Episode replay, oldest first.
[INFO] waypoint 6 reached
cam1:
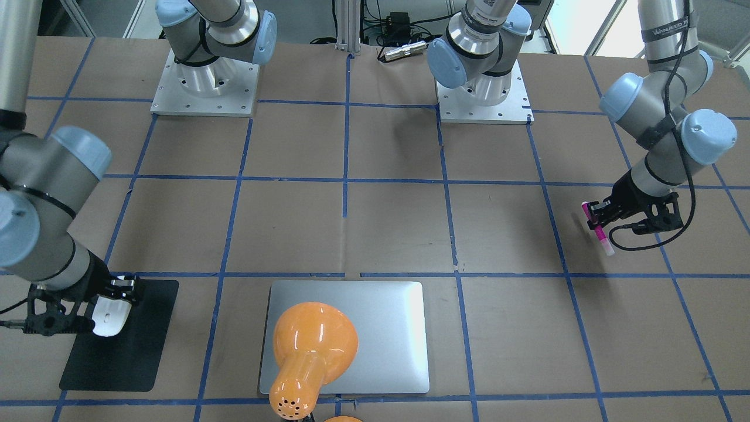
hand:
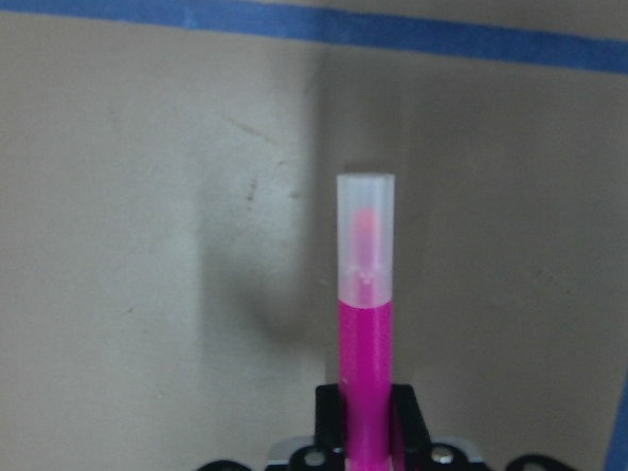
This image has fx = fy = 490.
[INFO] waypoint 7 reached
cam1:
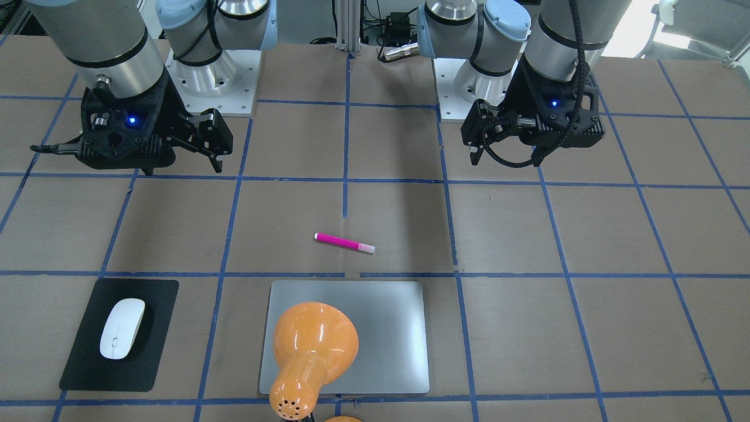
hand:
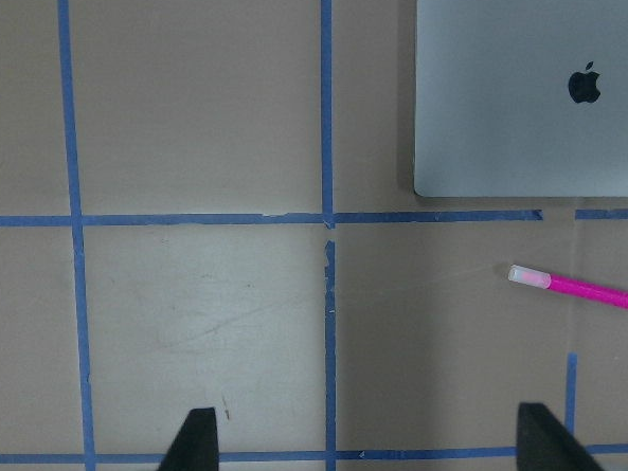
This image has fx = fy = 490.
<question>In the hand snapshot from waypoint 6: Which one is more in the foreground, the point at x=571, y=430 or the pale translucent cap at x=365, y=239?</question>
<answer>The pale translucent cap at x=365, y=239</answer>
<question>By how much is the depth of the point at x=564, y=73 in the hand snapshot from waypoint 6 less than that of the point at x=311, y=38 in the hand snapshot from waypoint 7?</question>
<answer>29.7 centimeters</answer>
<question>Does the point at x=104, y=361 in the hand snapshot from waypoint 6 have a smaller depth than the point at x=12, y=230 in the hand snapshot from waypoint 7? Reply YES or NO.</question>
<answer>YES</answer>
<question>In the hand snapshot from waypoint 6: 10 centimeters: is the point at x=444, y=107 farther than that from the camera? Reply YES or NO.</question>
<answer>YES</answer>
